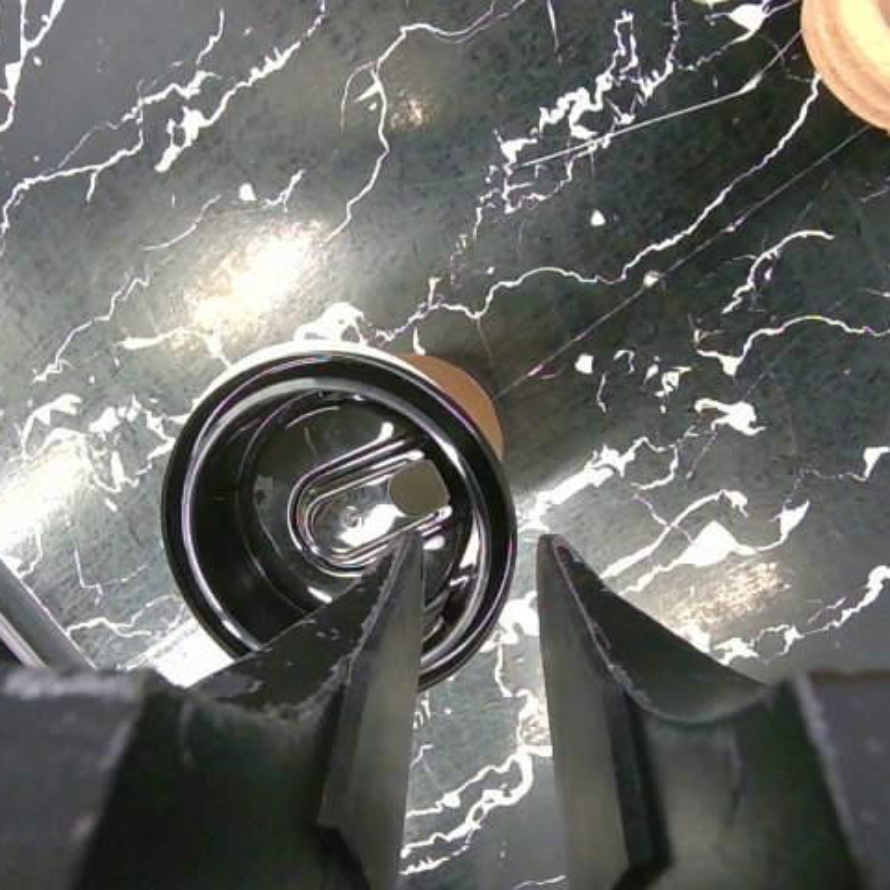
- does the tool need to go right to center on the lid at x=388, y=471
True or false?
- False.
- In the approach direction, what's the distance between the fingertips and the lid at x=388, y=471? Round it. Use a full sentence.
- In the pointing direction, the distance still to close between the jaws and the lid at x=388, y=471 is 0.03 m.
